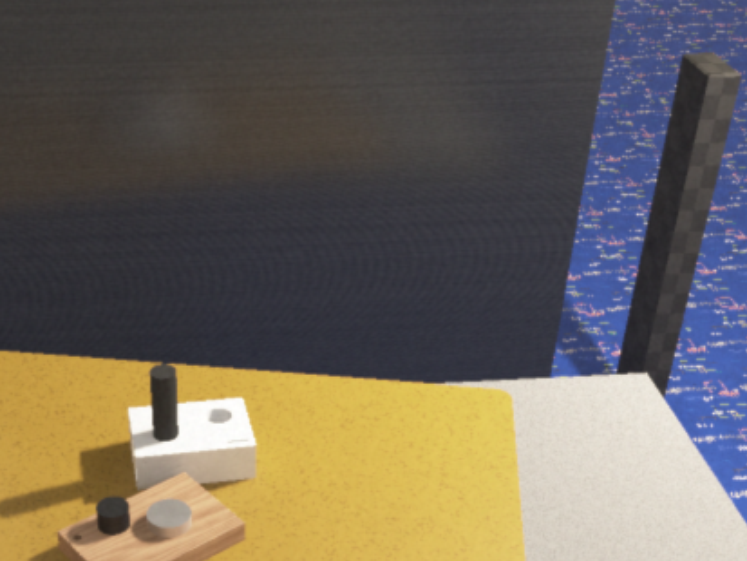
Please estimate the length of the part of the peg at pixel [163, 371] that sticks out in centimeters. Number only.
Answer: 6.9
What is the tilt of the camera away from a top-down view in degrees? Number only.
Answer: 61
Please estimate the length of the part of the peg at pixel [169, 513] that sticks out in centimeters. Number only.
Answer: 1.1
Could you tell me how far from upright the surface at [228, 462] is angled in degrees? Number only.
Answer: 0
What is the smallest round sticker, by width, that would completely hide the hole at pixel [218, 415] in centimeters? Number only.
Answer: 2.6
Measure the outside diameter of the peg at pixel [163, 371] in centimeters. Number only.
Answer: 2.4
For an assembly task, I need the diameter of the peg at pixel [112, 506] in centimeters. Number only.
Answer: 2.8
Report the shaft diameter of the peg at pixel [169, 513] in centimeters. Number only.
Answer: 3.9
